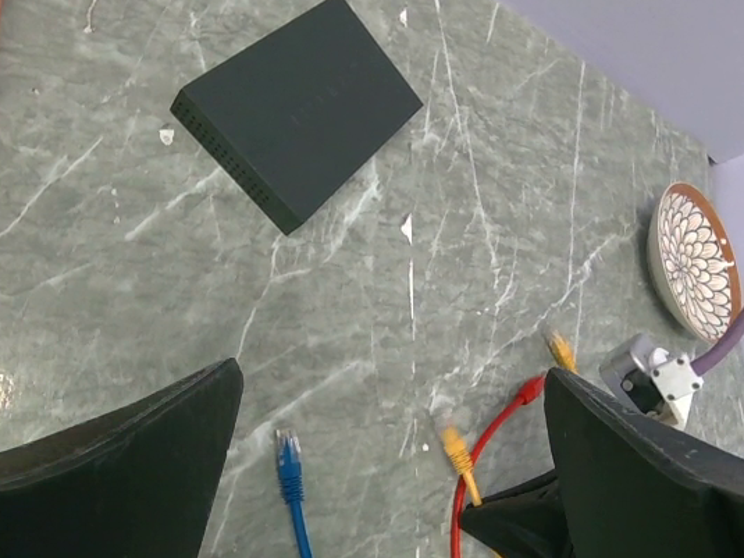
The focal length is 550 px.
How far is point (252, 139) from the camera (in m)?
0.321
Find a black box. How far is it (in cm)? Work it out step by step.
Position in the image: (291, 113)
Edge pixels: (249, 47), (360, 166)
Size in pixels = √((360 - 249)² + (166 - 47)²) = 163 px
True size ≈ 9.8 cm
Distance from the camera = focal length × true size / size in pixels = 550 × 9.8 / 163 = 33.1 cm
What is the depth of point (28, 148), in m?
0.269
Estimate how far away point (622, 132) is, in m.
0.674
